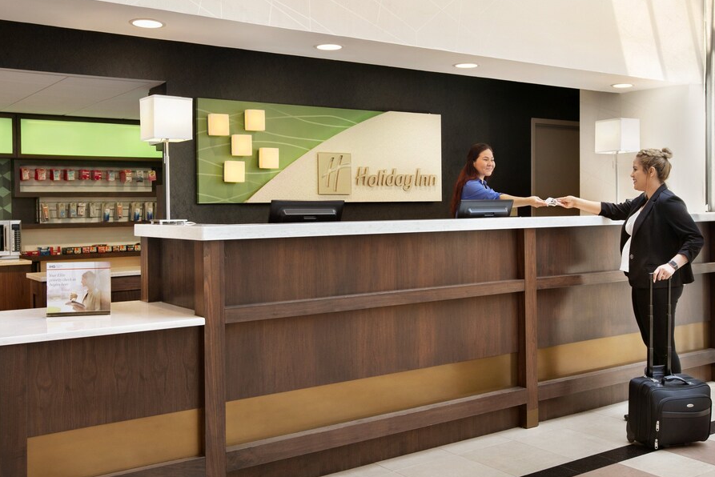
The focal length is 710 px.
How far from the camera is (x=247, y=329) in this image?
3.43 metres

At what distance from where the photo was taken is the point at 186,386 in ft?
10.7

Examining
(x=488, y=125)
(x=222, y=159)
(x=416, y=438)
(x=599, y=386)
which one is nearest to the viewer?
(x=416, y=438)

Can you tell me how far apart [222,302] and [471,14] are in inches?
117

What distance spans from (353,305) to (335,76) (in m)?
3.42

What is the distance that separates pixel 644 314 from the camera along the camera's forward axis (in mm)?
4475

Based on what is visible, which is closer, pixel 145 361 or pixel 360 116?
pixel 145 361

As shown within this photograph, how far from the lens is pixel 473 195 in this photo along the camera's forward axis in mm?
5119

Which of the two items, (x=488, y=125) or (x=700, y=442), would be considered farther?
(x=488, y=125)

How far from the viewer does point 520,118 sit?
808cm

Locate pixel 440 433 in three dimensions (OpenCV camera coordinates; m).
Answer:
(0.48, 1.13, 4.14)

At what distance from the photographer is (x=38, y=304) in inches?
226

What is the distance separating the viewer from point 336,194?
6600 millimetres

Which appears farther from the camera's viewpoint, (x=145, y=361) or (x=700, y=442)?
(x=700, y=442)

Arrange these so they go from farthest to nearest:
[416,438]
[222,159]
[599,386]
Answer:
[222,159] > [599,386] > [416,438]

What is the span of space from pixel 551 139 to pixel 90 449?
6.73m

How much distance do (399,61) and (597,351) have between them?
2547mm

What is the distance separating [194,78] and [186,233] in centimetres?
278

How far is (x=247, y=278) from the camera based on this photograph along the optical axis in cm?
342

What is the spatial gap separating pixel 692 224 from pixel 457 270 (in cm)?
145

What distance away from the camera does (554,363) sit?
462 centimetres

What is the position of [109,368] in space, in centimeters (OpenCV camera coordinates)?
(-107, 56, 306)

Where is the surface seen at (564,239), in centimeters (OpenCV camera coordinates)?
(135, 1, 464)
